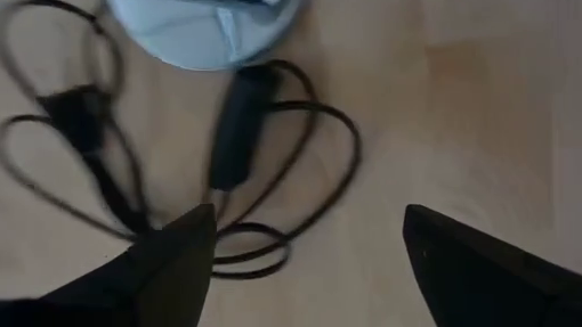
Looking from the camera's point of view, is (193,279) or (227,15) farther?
(227,15)

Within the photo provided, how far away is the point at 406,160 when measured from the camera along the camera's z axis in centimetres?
17.7

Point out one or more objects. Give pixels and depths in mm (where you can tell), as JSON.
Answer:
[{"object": "black cord", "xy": [237, 153]}, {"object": "socket", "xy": [205, 26], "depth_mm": 175}]

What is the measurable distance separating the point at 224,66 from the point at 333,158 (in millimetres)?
71

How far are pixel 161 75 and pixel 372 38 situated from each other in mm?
113

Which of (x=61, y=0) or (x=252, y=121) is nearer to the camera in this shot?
(x=252, y=121)

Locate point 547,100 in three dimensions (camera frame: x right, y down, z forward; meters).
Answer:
(0.104, -0.025, 0.153)

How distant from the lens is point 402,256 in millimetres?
197

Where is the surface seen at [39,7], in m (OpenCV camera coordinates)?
(-0.149, -0.092, 0.208)

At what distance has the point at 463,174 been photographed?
0.17 metres

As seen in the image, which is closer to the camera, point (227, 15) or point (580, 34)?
point (580, 34)

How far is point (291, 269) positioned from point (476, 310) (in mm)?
151

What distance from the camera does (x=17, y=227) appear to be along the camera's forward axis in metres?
0.28

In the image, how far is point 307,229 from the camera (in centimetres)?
20.5

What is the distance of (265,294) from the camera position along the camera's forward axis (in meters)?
0.23

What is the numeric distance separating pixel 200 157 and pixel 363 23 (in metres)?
0.11

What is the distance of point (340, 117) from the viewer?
0.586 feet

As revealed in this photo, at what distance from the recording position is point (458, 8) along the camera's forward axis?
150 mm
